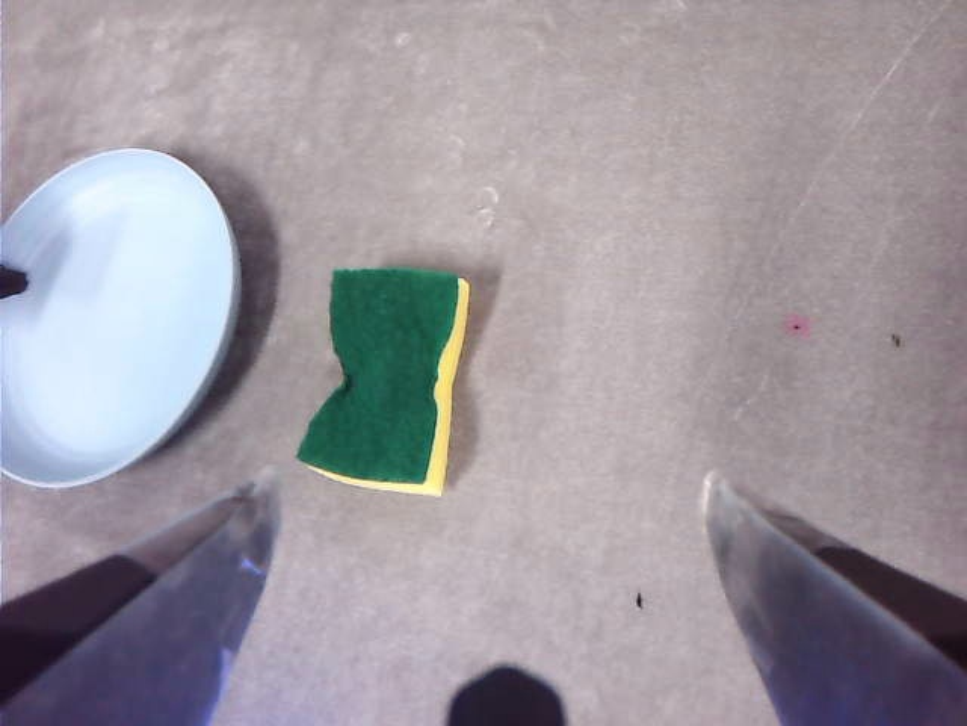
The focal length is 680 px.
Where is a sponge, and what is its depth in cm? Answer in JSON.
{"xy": [378, 434], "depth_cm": 30.8}
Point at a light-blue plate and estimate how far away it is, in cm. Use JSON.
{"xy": [115, 336], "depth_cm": 40.3}
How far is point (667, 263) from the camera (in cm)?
31.9
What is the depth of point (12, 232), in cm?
41.9
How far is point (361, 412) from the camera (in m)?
0.32
